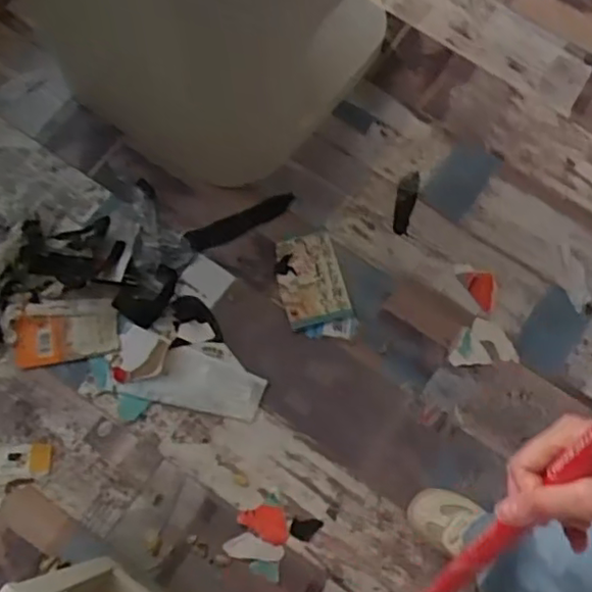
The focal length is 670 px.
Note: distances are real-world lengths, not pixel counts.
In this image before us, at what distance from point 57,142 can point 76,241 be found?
226mm

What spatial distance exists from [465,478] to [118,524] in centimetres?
59.3

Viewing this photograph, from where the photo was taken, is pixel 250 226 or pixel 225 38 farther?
pixel 250 226

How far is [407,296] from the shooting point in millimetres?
1255

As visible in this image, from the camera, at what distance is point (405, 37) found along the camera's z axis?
1398 mm

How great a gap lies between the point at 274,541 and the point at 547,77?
1.070 m

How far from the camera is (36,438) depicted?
1.138 meters

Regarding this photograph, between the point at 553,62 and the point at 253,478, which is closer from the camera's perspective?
the point at 253,478

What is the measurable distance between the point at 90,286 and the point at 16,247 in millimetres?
150

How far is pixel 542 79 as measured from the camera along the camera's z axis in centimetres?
140.1

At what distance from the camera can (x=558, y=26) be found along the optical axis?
1.432 m

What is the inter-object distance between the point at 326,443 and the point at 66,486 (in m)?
0.446

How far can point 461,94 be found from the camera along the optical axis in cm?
140.0

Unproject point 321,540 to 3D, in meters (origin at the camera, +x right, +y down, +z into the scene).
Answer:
(0.042, 0.412, 1.131)

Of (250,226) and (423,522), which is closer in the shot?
(423,522)

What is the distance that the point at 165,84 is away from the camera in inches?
40.01

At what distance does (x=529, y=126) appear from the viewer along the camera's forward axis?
1380 mm

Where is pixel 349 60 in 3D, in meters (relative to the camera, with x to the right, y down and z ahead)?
(0.110, -0.481, 1.371)

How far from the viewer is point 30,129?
129.8 centimetres

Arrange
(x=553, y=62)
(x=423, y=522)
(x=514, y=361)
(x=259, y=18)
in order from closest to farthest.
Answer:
(x=259, y=18) → (x=423, y=522) → (x=514, y=361) → (x=553, y=62)

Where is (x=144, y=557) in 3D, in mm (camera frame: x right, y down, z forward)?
(-249, 430, 1099)

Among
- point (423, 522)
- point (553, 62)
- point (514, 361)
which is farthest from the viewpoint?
point (553, 62)

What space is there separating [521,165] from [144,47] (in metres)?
0.791
